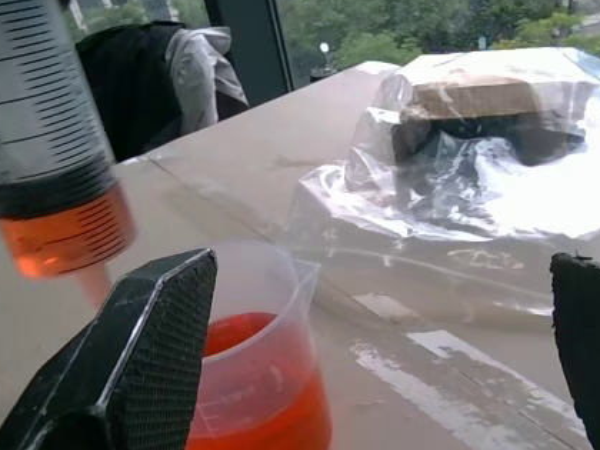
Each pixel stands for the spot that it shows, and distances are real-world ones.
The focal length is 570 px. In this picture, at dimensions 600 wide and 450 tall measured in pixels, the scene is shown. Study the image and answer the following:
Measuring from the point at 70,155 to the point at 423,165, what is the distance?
29.2 centimetres

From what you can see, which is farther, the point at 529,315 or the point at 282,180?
the point at 282,180

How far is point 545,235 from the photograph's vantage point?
34.5 centimetres

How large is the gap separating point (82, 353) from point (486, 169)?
37.3cm

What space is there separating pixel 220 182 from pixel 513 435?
15.85 inches

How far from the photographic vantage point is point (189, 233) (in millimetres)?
514

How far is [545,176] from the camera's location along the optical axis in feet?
1.209

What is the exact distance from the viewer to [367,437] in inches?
11.18

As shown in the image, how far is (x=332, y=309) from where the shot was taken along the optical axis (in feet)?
1.237

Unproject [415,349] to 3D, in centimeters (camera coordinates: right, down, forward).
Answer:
(6.8, 7.4, 33.0)

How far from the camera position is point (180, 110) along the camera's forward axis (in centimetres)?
96.9

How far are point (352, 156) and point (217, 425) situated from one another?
293mm

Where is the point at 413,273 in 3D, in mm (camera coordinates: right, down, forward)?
(78, 34, 384)

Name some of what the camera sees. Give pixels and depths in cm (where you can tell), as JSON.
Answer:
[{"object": "taller cup", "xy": [256, 389]}, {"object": "syringe", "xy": [13, 76], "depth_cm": 19.6}]

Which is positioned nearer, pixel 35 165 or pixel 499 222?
pixel 35 165

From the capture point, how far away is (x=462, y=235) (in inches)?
14.86

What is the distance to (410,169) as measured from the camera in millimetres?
444
